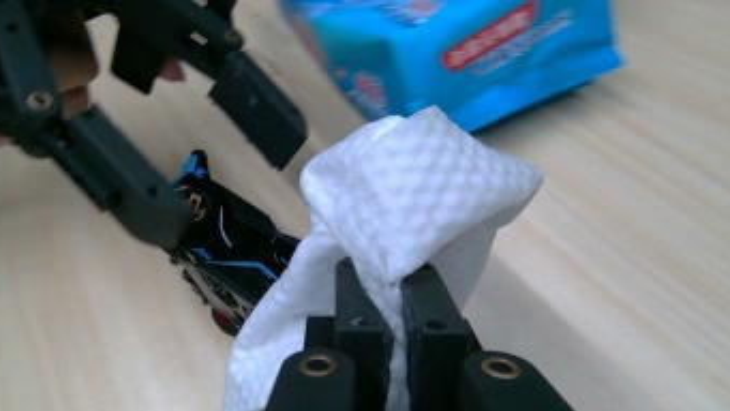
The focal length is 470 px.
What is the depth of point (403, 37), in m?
0.197
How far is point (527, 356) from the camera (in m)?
0.171
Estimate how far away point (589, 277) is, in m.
0.185
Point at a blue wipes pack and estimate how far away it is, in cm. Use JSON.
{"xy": [478, 58], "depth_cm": 20.7}
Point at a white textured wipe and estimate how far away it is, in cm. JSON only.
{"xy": [414, 191], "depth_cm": 9.1}
